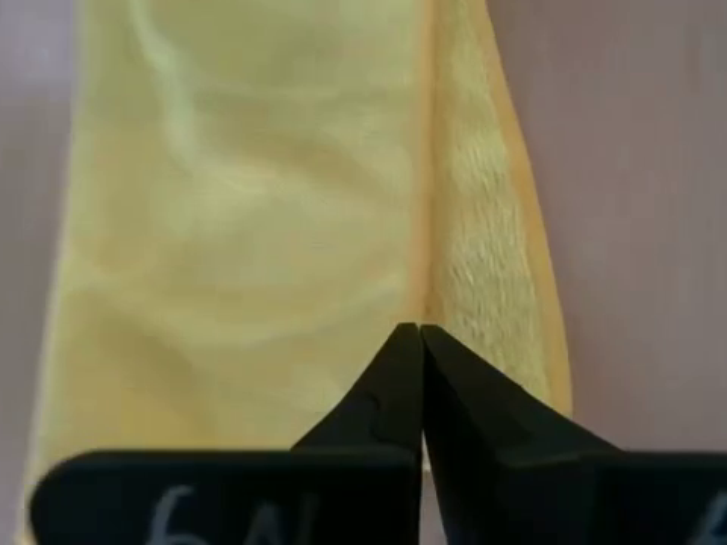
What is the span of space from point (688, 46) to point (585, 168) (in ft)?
0.150

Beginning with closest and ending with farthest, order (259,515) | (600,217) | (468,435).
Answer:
(259,515), (468,435), (600,217)

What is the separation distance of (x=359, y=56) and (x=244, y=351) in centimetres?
10.3

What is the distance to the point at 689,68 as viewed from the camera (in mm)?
138

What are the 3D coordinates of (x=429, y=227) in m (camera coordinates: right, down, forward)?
(0.020, -0.013, 0.146)

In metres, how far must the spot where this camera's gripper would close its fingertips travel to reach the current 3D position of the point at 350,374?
0.039

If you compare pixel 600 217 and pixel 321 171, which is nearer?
pixel 600 217

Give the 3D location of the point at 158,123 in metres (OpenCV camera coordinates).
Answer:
(-0.075, -0.055, 0.179)

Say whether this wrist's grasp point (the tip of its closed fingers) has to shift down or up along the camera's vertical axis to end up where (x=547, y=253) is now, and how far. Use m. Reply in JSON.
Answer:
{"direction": "up", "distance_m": 0.024}

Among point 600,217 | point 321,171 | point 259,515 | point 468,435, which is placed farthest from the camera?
point 321,171

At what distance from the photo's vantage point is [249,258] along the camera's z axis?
159mm

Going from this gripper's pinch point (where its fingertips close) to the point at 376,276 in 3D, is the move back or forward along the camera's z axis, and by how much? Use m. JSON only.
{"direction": "forward", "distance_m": 0.038}

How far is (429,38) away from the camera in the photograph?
0.157 meters

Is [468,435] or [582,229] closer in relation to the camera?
[468,435]

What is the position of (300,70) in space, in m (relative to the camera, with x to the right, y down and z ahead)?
(-0.022, -0.069, 0.168)

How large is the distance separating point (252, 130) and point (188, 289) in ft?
0.191

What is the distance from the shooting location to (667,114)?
137mm

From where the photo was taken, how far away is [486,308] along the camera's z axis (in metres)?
0.138

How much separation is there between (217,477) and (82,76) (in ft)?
0.690

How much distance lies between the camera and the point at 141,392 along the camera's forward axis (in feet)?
0.525

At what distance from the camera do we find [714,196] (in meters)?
0.130

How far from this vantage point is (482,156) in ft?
0.481

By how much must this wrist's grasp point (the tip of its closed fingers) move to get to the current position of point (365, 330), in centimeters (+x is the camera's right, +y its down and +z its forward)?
(-0.9, -0.1, 3.6)

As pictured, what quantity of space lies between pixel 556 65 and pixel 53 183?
186 mm

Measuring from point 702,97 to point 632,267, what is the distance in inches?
2.06

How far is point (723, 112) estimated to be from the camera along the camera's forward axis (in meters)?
0.134
